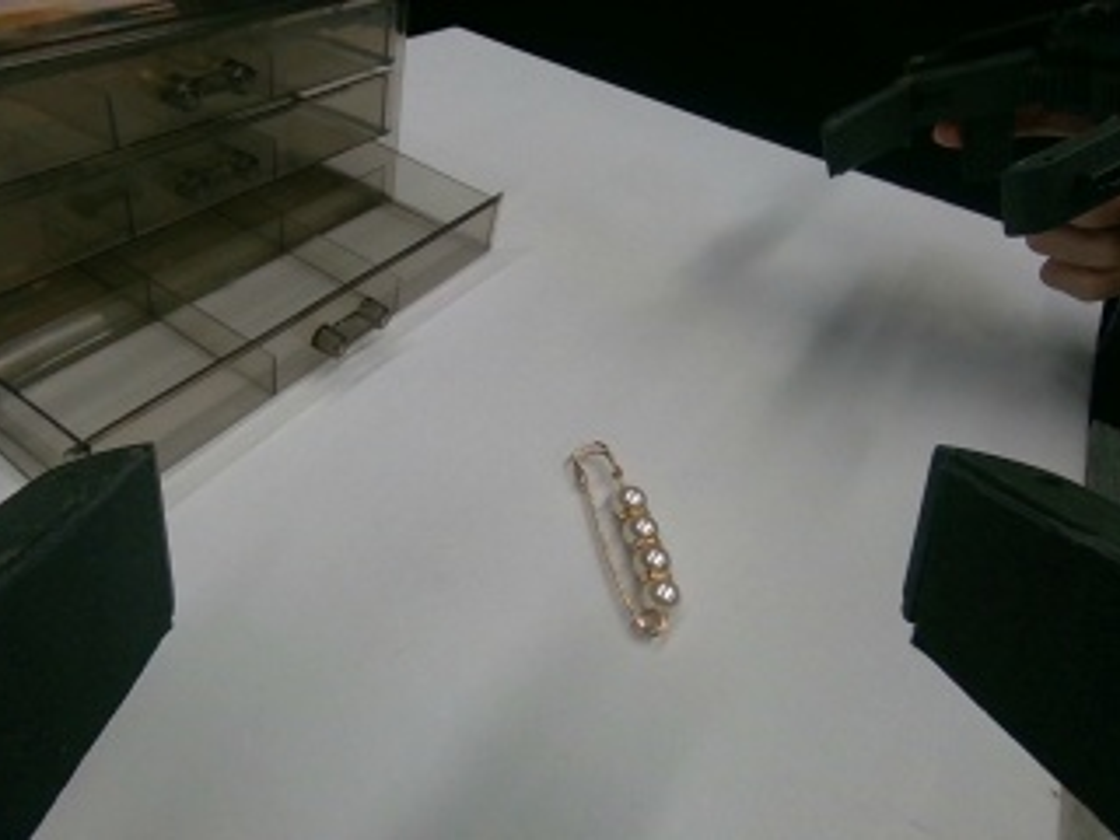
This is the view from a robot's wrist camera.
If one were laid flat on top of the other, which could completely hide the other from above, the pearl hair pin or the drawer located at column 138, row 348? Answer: the drawer
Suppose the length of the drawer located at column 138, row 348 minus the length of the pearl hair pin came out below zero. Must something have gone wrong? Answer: yes
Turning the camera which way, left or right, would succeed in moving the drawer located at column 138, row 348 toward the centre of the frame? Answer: left
